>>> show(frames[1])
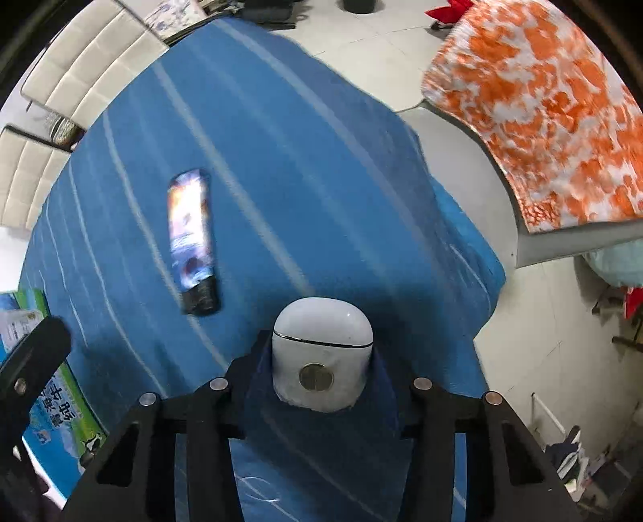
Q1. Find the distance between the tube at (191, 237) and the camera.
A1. 0.124 meters.

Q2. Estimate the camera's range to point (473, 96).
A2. 0.290 meters.

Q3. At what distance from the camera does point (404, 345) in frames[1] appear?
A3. 0.122 meters.

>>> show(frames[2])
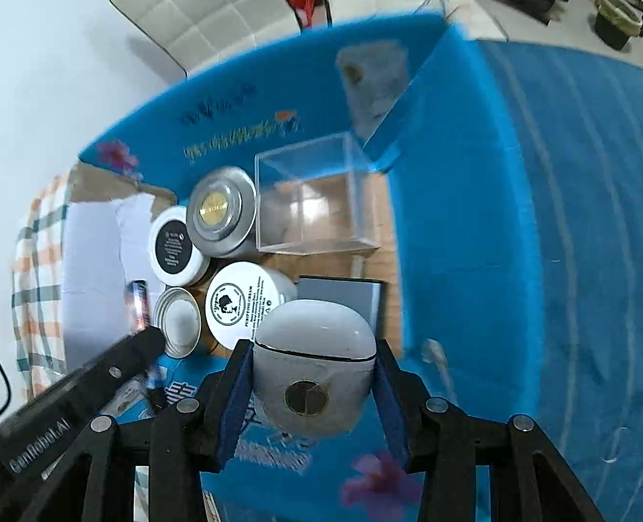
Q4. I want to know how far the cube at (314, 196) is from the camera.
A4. 0.254 meters.

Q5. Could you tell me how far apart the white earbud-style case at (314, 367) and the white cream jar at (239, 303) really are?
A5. 0.147 meters.

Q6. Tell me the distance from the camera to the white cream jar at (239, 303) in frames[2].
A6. 0.231 meters.

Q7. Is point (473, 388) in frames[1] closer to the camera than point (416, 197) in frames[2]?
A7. Yes.

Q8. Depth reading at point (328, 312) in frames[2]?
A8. 0.105 meters.

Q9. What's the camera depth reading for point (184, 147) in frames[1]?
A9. 0.129 meters.

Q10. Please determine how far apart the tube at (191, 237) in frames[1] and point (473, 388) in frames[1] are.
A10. 0.192 meters.

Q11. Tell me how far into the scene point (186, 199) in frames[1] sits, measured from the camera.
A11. 0.122 meters.

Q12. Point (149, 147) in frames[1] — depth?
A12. 0.132 meters.

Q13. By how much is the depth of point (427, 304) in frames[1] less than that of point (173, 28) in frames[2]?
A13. 0.515 meters.

